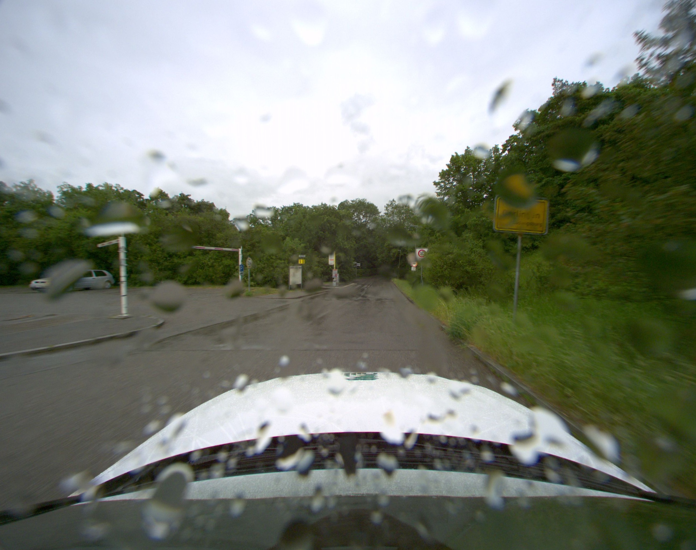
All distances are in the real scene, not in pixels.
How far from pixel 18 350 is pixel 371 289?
2334 cm

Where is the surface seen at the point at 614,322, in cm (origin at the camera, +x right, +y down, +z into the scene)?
(604, 113, 600)

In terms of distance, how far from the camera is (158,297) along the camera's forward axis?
13.0 metres

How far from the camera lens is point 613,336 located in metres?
5.54

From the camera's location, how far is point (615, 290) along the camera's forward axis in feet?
14.2

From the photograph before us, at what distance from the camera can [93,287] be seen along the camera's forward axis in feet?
58.6

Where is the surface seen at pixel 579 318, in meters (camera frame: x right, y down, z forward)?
(5.81, 1.14, 6.67)

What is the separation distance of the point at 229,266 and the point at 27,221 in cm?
1574

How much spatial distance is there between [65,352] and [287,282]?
58.5ft

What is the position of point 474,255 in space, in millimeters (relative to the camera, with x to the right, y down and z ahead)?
(5130, -753, 11014)

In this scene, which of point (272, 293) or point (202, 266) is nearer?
point (272, 293)

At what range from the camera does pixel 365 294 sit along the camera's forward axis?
1932 centimetres

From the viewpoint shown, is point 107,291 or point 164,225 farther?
point 164,225

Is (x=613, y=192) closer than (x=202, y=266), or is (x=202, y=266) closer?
(x=613, y=192)

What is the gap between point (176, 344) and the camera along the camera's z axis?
5841 millimetres

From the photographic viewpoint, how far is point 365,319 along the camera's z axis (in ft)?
28.4

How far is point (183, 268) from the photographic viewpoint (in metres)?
22.2

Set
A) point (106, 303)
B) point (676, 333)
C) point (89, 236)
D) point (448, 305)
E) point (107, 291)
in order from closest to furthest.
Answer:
point (676, 333) < point (448, 305) < point (106, 303) < point (107, 291) < point (89, 236)

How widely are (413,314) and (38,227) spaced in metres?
29.6

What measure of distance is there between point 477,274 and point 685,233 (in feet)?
28.1

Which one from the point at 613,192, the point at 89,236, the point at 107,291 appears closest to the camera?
the point at 613,192

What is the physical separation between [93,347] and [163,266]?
18482 mm

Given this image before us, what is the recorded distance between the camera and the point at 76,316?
26.5 feet
